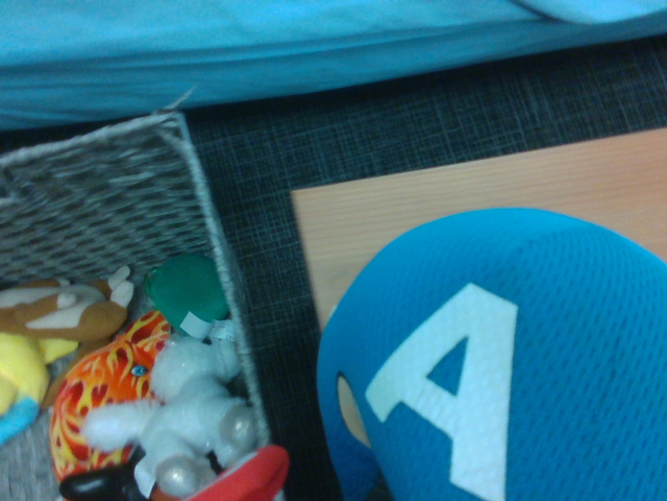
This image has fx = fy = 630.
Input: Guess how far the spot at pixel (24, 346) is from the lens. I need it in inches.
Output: Approx. 27.5 in.
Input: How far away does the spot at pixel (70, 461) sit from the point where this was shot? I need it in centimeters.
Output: Approx. 64.9 cm.
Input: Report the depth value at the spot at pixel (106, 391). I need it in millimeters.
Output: Approx. 666 mm.
